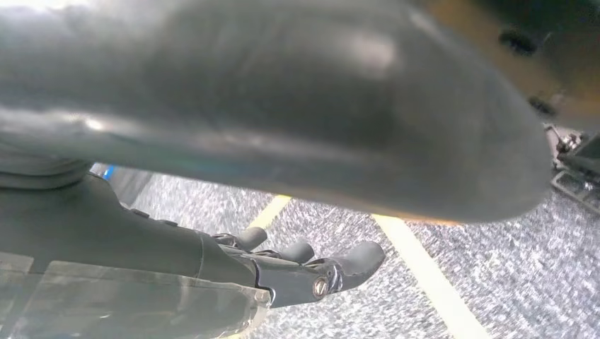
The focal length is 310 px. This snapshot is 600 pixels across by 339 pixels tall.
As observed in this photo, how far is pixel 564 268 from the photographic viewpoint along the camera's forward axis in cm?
47.9

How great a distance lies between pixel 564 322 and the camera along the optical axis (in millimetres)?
452

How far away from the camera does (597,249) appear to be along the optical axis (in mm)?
467
